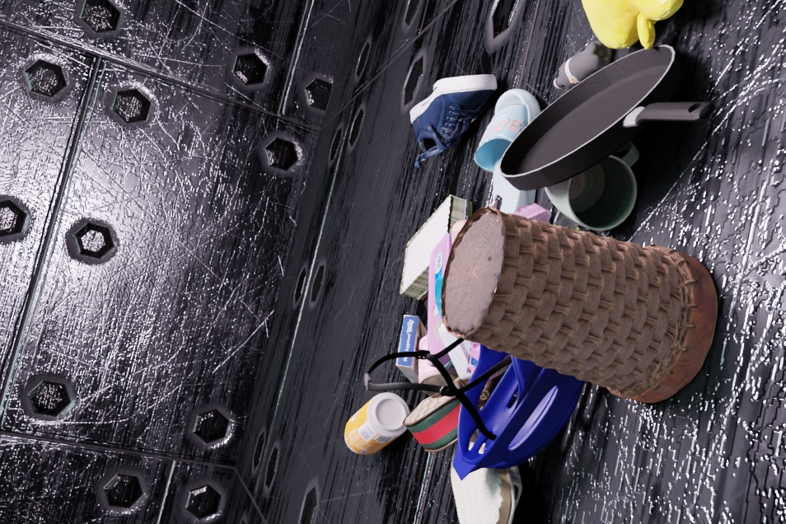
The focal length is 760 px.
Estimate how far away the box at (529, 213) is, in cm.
90.7
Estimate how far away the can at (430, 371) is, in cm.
114.3
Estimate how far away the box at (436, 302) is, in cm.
112.5
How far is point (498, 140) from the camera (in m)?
1.069
